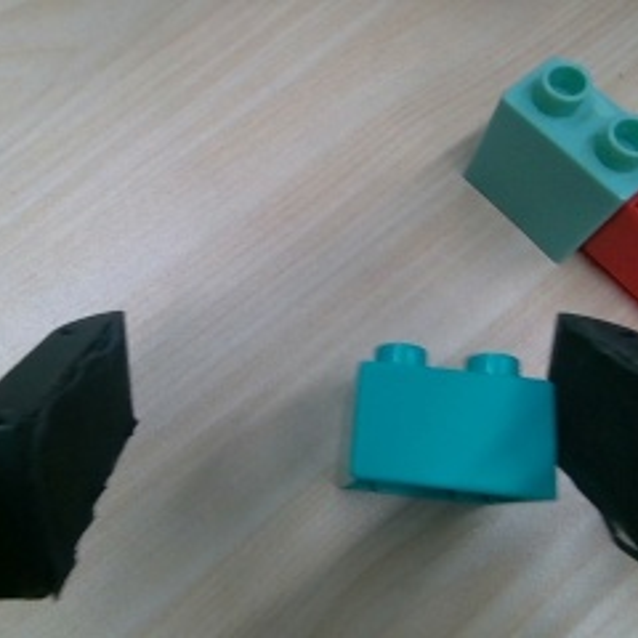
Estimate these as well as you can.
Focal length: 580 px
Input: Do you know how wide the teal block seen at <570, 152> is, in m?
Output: 0.032 meters.
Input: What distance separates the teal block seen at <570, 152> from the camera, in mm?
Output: 111 millimeters.
